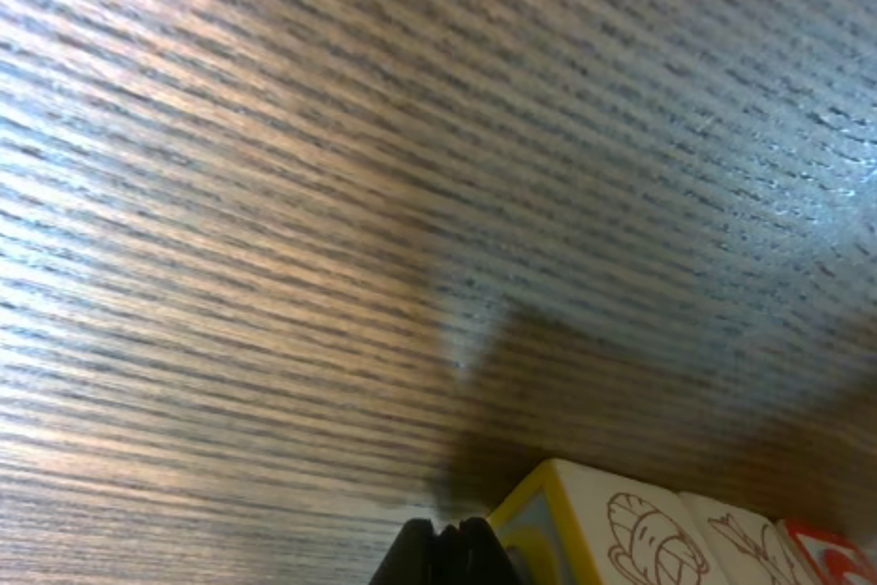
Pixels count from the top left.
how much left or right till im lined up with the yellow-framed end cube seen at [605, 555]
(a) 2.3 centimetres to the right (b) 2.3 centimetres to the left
(a) 2.3 centimetres to the right
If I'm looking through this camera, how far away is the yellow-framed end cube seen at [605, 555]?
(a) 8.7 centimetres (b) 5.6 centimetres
(a) 8.7 centimetres
